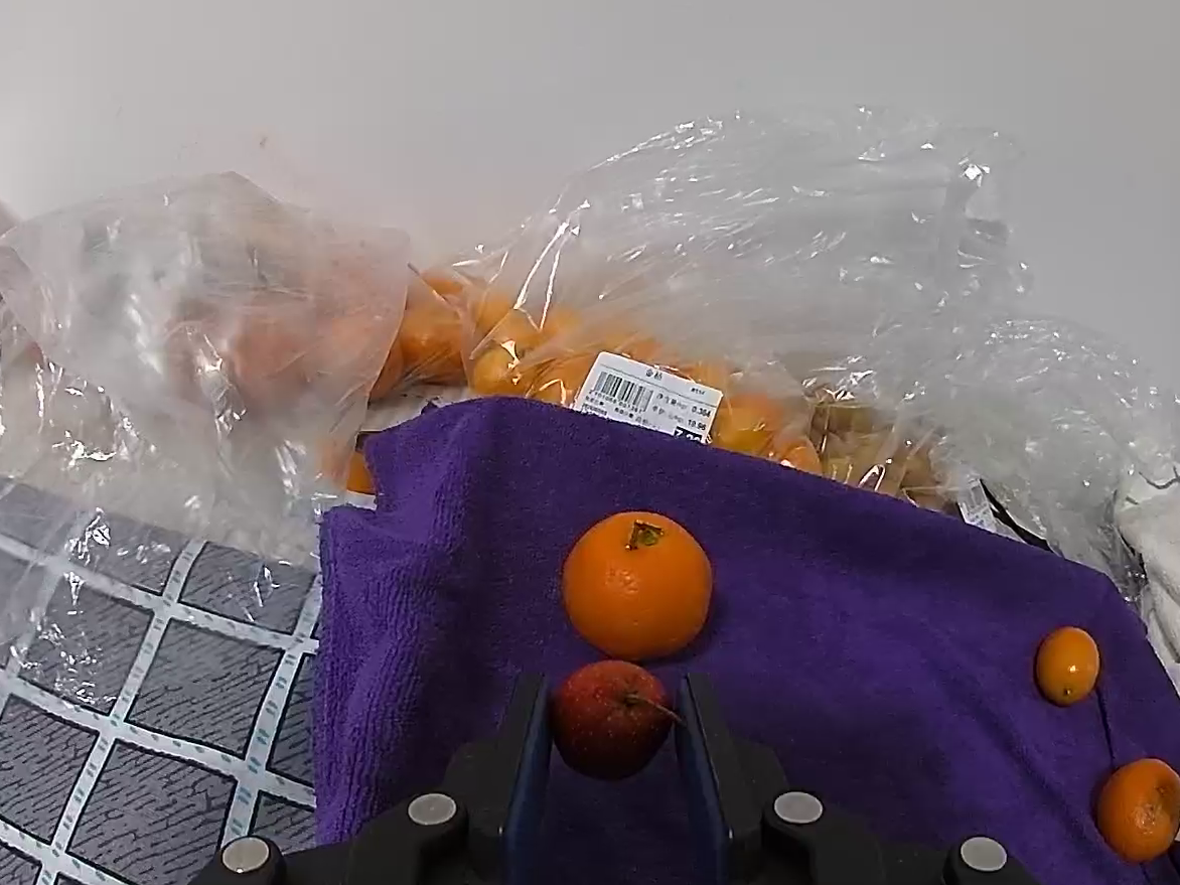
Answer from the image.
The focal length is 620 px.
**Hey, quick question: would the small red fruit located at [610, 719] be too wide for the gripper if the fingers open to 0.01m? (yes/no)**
Yes

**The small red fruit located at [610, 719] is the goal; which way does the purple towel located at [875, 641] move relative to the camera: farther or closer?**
Closer

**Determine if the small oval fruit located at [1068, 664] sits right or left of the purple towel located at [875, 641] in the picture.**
Right

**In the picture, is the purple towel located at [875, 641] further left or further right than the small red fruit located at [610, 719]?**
Right

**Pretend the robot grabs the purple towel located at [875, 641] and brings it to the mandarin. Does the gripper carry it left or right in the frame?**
Left

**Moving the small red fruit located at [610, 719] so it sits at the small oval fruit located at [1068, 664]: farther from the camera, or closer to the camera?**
Farther

